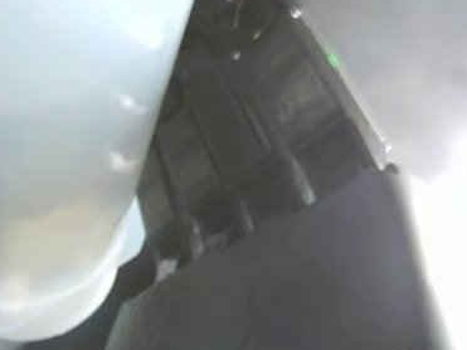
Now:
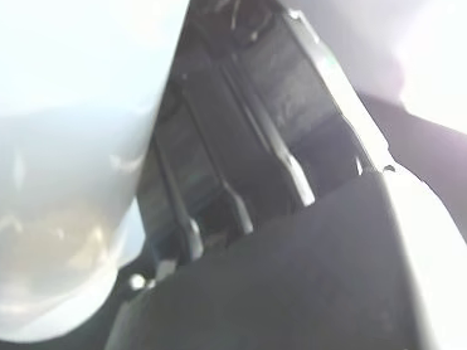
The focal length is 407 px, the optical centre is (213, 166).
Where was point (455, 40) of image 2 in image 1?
[460, 201]
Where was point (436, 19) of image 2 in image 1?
[447, 182]
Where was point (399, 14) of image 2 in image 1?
[418, 173]
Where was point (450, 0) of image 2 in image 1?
[460, 170]
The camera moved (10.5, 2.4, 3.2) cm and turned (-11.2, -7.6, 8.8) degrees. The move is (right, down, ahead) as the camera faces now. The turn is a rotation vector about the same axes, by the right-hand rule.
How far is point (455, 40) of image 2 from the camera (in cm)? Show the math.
In image 1: (460, 201)
Lens distortion: small
With the camera's turn undone = (460, 201) rotated by (11.2, 7.6, -8.8) degrees = (541, 74)
Parallax in x = 541 - 455 = 86 px
Pixels from centre = 541 - 213 = 328 px
Depth = (focal length * move right - pixels from centre * move ahead) / parallax = (407 * 10.5 - 328 * 3.2) / 86 = (4273.5 - 1049.6) / 86 = 3223.9 / 86 = 37.5 cm
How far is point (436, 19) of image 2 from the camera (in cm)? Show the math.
In image 1: (447, 182)
Lens distortion: small
With the camera's turn undone = (447, 182) rotated by (11.2, 7.6, -8.8) degrees = (525, 55)
Parallax in x = 525 - 436 = 89 px
Pixels from centre = 525 - 213 = 312 px
Depth = (focal length * move right - pixels from centre * move ahead) / parallax = (407 * 10.5 - 312 * 3.2) / 89 = (4273.5 - 998.4) / 89 = 3275.1 / 89 = 36.8 cm
